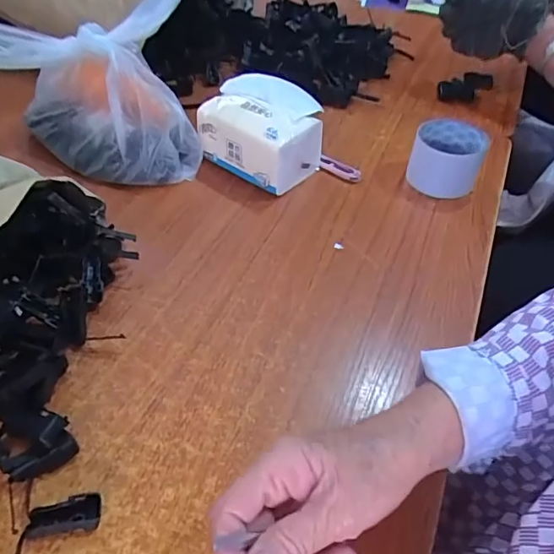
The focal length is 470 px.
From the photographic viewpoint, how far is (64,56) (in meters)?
0.523

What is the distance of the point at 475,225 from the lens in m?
0.537

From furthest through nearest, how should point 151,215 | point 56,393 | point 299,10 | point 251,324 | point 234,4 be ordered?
point 234,4 → point 299,10 → point 151,215 → point 251,324 → point 56,393

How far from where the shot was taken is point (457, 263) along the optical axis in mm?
495

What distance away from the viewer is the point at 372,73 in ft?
2.623

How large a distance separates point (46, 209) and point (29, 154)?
212 millimetres

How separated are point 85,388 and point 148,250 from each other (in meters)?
0.163

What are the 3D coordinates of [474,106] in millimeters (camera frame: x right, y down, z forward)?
(306, -264, 732)

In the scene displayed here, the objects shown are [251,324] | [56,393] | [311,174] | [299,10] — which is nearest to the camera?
[56,393]

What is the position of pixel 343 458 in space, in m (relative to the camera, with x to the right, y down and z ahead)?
(0.035, 0.095, 0.247)

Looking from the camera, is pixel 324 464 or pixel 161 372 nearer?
pixel 324 464

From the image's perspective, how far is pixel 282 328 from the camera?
437mm

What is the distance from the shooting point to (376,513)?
0.237 metres

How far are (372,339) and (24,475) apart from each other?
0.293 meters

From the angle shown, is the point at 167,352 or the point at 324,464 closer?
the point at 324,464

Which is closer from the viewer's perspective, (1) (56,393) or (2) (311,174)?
(1) (56,393)

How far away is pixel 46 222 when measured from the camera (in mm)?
449

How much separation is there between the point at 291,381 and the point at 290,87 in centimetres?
36.6

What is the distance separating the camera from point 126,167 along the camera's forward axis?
55.9 centimetres

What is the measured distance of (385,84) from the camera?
0.753 metres

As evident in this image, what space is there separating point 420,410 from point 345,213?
0.314 metres

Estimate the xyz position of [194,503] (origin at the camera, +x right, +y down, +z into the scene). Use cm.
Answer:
(-5.8, 15.9, 33.0)

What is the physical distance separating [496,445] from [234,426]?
18.7 cm
